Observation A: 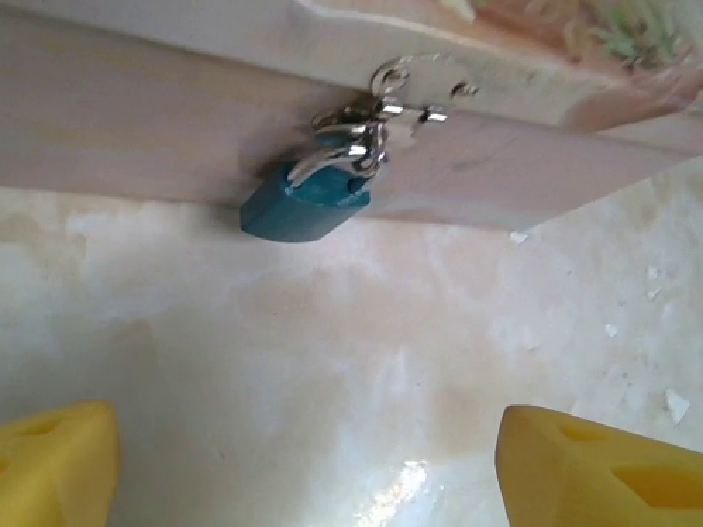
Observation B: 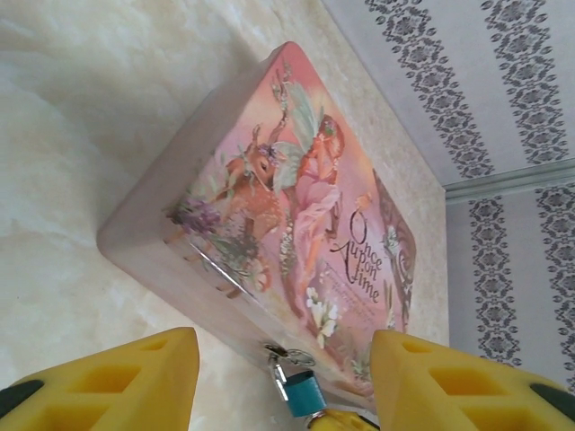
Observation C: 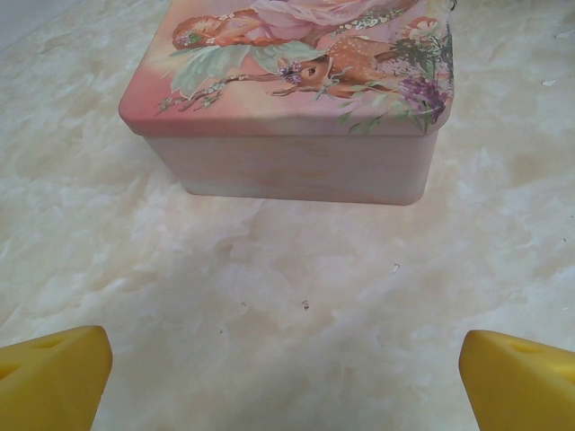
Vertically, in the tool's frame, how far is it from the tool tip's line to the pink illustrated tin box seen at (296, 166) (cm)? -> up: 0.8
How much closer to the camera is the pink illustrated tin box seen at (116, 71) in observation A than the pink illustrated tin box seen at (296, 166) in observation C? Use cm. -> 11.4
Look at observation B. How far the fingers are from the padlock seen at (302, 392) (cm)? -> 16.1
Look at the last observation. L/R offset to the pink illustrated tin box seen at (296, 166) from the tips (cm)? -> right: 0.7
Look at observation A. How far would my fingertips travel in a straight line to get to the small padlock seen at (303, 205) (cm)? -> 5.4
